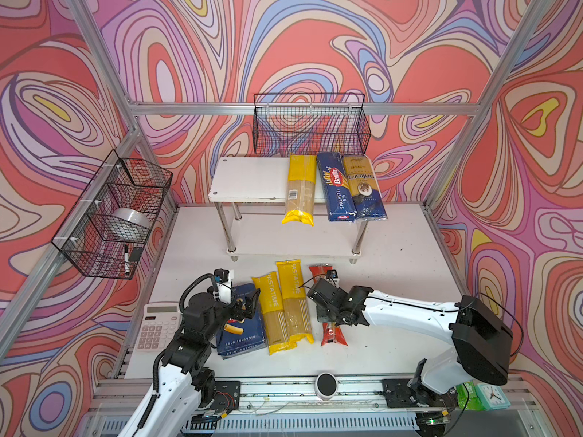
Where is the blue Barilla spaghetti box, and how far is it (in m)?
(341, 207), 0.690 m
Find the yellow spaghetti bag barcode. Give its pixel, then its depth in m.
(300, 204), 0.709 m
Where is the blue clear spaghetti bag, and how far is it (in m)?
(369, 205), 0.706 m
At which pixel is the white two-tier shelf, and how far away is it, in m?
(252, 225), 1.108 m
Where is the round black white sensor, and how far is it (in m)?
(326, 384), 0.724 m
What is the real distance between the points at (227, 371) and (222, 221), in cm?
46.5
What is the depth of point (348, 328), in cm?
87.7
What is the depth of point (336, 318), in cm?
67.2
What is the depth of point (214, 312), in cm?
61.4
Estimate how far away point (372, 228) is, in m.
1.161
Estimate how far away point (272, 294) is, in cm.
92.4
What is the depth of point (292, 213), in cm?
69.3
